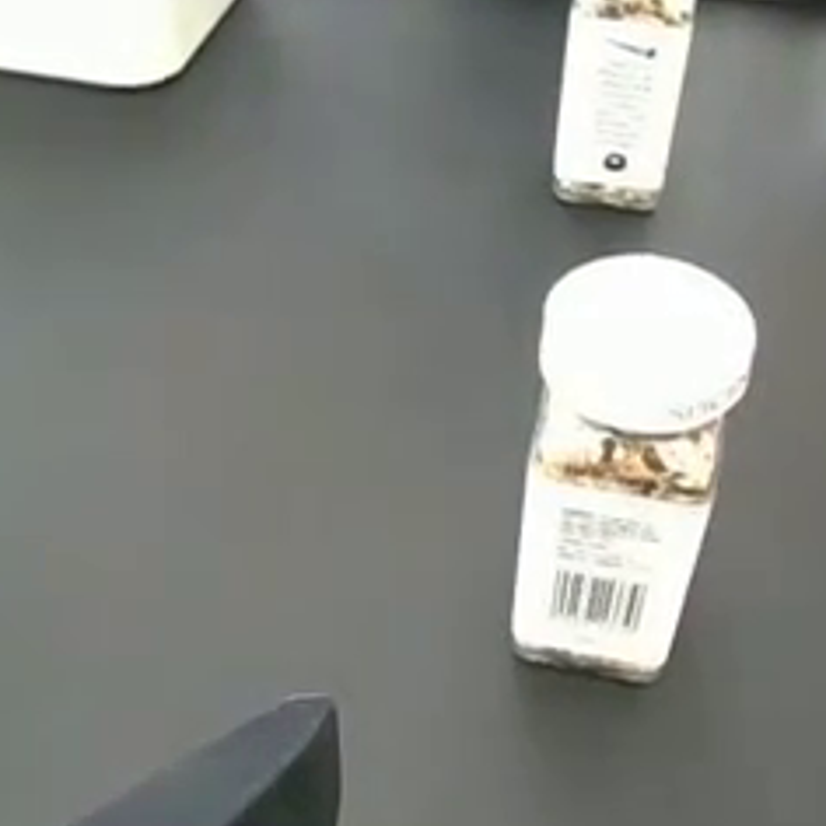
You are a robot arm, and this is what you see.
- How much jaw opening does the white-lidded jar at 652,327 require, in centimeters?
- It's about 4.1 cm across.
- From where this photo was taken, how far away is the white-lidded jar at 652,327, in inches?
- I'd say 9.5 in.
